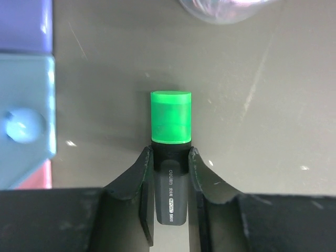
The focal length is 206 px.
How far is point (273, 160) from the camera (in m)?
0.15
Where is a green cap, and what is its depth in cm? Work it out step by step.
Position in the image: (170, 118)
Edges: (151, 117), (191, 117)
Size in the image = 191 − 151 = 40 px
Real size ≈ 2.5 cm
Distance from the camera = focal length × real size ÷ size in the image = 206 × 2.5 ÷ 40 = 12.9 cm
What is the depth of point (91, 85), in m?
0.14
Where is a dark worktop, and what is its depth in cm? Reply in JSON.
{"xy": [263, 105], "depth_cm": 14.1}
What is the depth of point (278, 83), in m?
0.14
